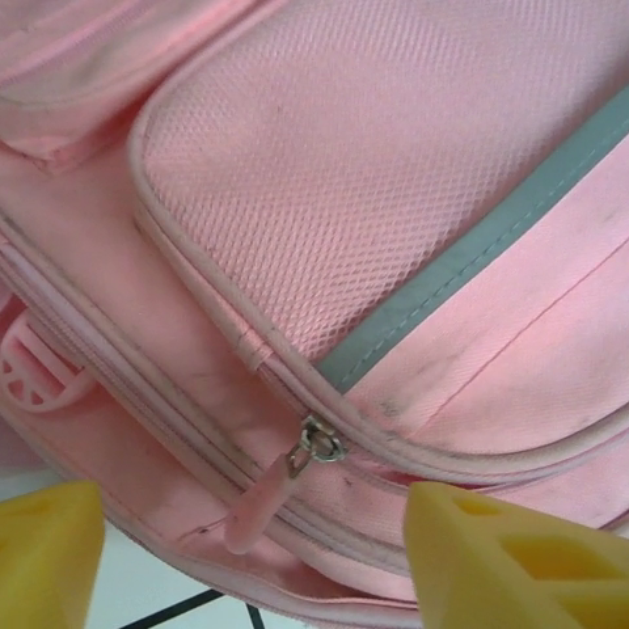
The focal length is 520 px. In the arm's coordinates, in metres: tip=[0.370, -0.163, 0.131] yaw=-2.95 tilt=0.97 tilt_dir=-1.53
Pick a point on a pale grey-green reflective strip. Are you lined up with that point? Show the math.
Pale grey-green reflective strip: at (416, 300)
Where the gripper would land if it went straight down: (228, 524)
Gap right in the image ≈ 0.036 m
Gap up in the image ≈ 0.044 m
Image right, in the arm's axes = (cos(yaw), sin(yaw)) = (cos(-2.95), sin(-2.95)) = (-0.982, -0.190)
Image up, in the arm's axes = (-sin(yaw), cos(yaw)) = (0.190, -0.982)
Move = gap right · image right + gap up · image up = 0.036 · (-0.982, -0.190) + 0.044 · (0.190, -0.982) = (-0.027, -0.050) m
Goal = tip + move = (0.370, -0.163) + (-0.027, -0.050) = (0.343, -0.213) m
Distance to move = √((-0.027)² + (-0.050)²) = 0.057 m
Lined up (within 0.02 m)? 0.057 ≥ 0.02, so no
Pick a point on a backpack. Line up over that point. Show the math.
Backpack: at (351, 176)
Where the gripper would land if it went straight down: (228, 524)
Gap right in the image ≈ 0.024 m
Gap up in the image ≈ 0.078 m
Image right, in the arm's axes = (cos(yaw), sin(yaw)) = (cos(-2.95), sin(-2.95)) = (-0.982, -0.190)
Image up, in the arm's axes = (-sin(yaw), cos(yaw)) = (0.190, -0.982)
Move = gap right · image right + gap up · image up = 0.024 · (-0.982, -0.190) + 0.078 · (0.190, -0.982) = (-0.009, -0.081) m
Goal = tip + move = (0.370, -0.163) + (-0.009, -0.081) = (0.361, -0.244) m
Distance to move = √((-0.009)² + (-0.081)²) = 0.081 m
Lined up to begin with (within 0.02 m)? 0.081 ≥ 0.02, so no
